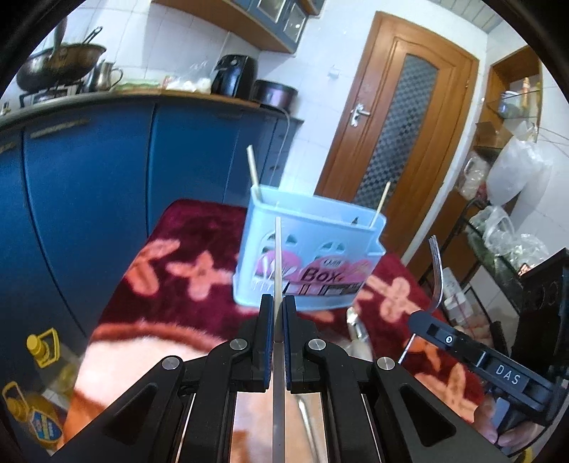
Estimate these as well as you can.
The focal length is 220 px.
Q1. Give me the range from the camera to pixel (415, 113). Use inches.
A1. 44.0 in

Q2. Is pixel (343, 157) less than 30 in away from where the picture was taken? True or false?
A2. False

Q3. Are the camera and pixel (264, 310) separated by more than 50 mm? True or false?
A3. True

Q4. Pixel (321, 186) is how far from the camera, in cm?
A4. 161.3 cm

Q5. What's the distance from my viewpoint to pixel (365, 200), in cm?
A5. 154.9 cm

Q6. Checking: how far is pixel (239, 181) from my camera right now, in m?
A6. 1.134 m

